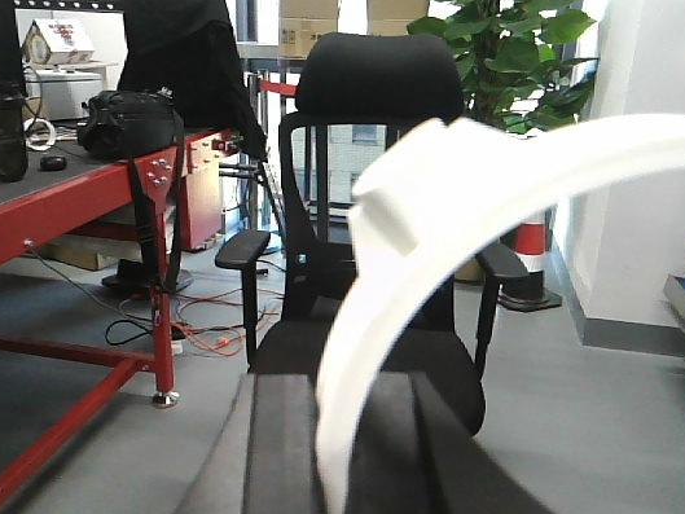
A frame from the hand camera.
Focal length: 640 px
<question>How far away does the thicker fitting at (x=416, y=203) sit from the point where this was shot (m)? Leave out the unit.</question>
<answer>0.1</answer>
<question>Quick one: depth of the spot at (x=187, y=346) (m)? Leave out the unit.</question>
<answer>2.3</answer>
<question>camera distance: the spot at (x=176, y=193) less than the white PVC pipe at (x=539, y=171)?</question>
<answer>No.</answer>
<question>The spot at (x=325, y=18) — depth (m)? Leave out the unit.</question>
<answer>2.6</answer>
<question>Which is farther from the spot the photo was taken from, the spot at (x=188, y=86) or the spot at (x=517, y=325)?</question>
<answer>spot at (x=517, y=325)</answer>
